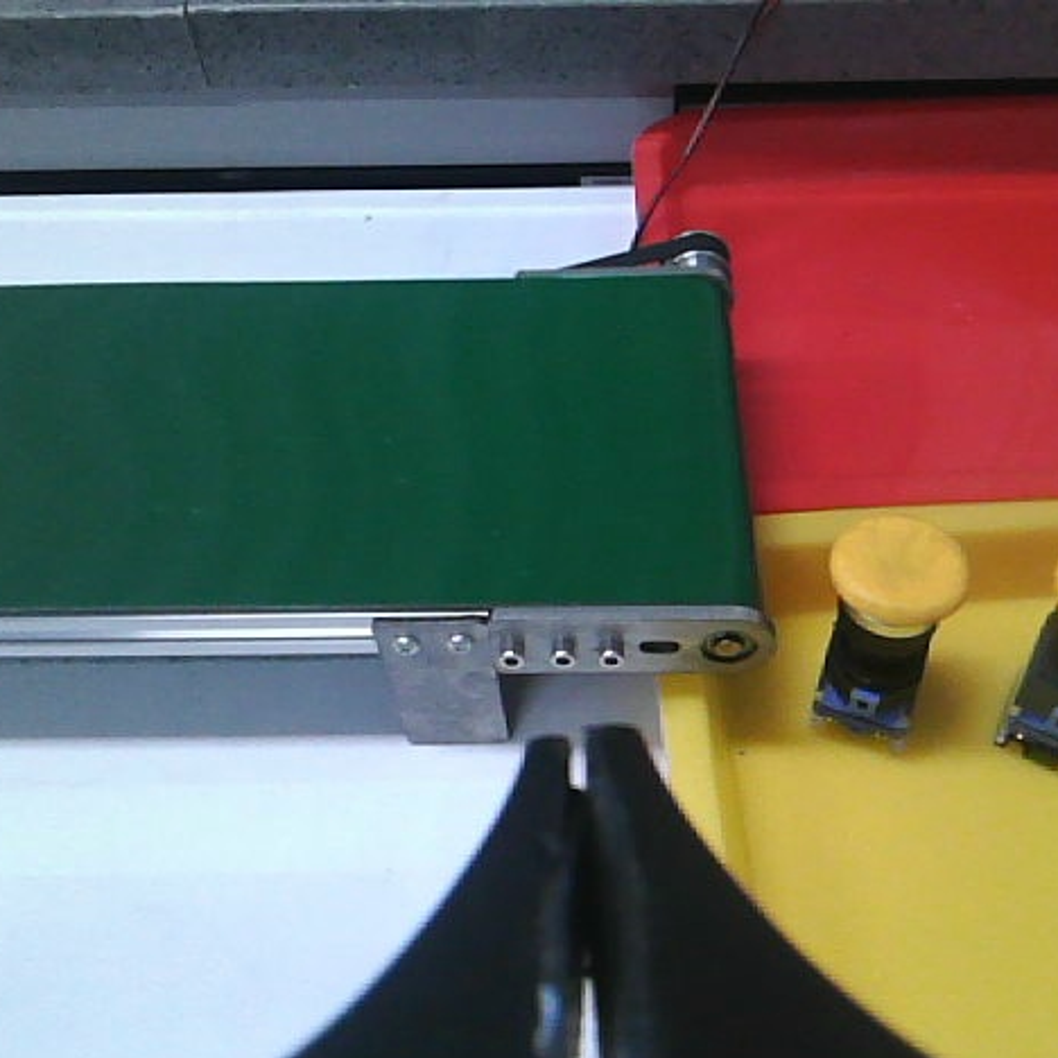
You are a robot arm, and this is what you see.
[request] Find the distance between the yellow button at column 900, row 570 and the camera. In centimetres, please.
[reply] ~31 centimetres
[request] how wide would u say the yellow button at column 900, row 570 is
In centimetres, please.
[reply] ~4 centimetres
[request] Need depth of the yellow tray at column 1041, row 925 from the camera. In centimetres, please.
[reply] ~32 centimetres
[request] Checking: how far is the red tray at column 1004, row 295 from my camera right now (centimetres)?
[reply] ~50 centimetres
